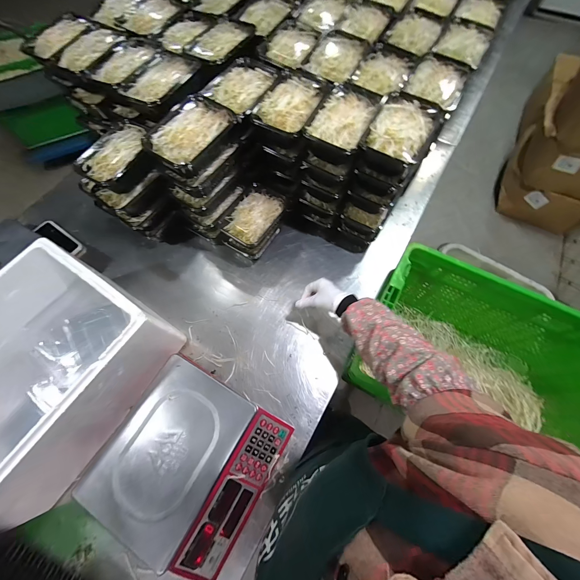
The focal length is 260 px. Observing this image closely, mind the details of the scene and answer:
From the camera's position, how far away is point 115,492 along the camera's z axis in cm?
46.8

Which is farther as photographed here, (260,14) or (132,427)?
(260,14)

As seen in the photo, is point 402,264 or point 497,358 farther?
point 497,358

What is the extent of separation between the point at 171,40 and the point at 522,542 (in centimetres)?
104.6

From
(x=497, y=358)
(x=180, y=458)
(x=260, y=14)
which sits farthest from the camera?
(x=497, y=358)

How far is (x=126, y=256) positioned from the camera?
0.787m

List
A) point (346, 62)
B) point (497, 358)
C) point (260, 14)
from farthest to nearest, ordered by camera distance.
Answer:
1. point (497, 358)
2. point (260, 14)
3. point (346, 62)

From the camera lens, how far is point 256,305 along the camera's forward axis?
0.723 m

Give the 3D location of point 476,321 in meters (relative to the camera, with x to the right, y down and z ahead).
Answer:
(0.608, 0.102, 0.843)

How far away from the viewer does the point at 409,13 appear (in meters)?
0.686

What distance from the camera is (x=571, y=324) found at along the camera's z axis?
65.7 cm

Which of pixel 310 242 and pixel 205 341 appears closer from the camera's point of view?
pixel 205 341

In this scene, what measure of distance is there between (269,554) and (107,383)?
1.274 ft

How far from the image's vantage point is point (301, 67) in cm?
62.5

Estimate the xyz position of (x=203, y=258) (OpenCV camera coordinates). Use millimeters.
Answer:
(-261, -96, 778)

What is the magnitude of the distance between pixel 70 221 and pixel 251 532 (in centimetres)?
99.1

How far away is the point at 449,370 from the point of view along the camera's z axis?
1.236 feet

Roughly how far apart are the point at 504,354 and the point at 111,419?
116.5 centimetres

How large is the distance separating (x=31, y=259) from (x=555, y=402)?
1.396m

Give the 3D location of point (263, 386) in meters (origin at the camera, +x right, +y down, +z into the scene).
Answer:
(-0.066, 0.238, 0.637)

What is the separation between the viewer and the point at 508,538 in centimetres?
16.6

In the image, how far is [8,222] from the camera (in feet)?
2.377

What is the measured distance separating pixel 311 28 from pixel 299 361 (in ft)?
2.830
